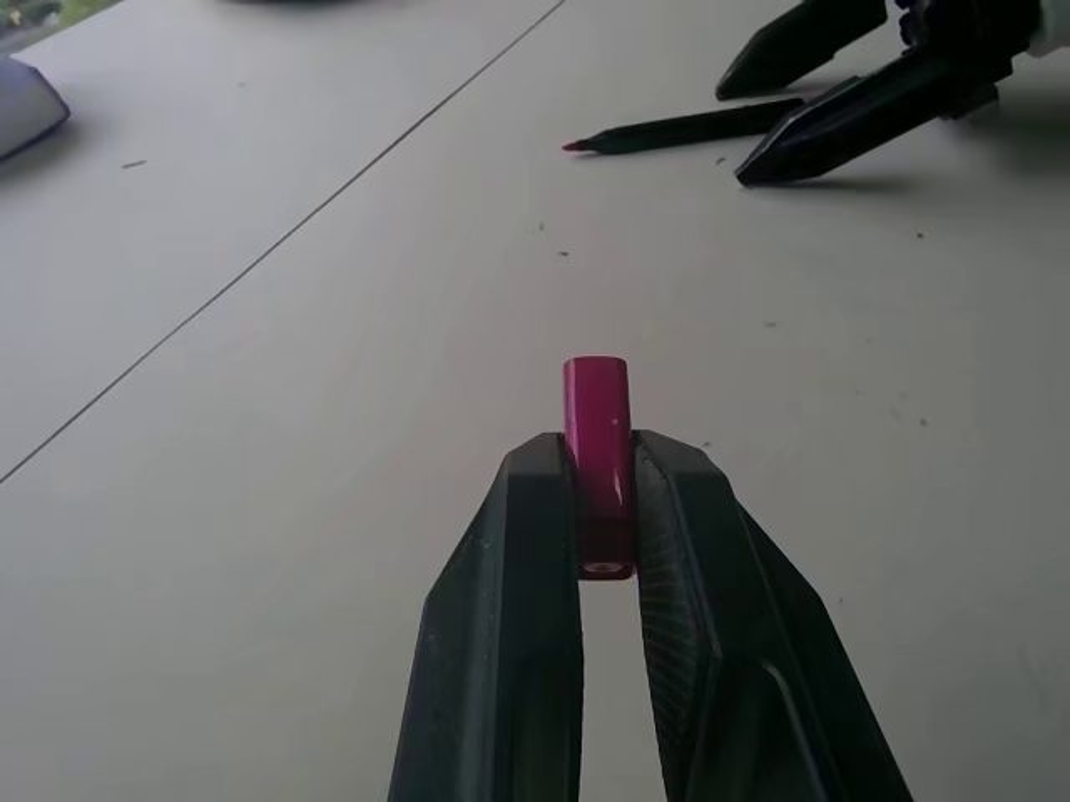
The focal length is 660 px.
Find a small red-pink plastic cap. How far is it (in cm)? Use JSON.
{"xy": [599, 441], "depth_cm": 9.4}
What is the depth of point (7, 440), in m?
0.211
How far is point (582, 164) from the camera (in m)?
0.260
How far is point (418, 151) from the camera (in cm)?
28.4
